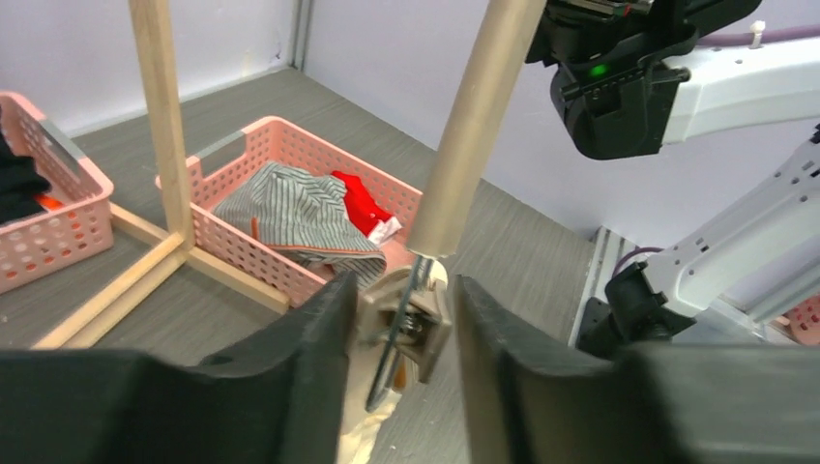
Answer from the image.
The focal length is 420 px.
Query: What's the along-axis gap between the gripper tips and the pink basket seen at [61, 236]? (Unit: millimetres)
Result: 178
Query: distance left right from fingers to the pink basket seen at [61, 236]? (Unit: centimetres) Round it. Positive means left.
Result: +34
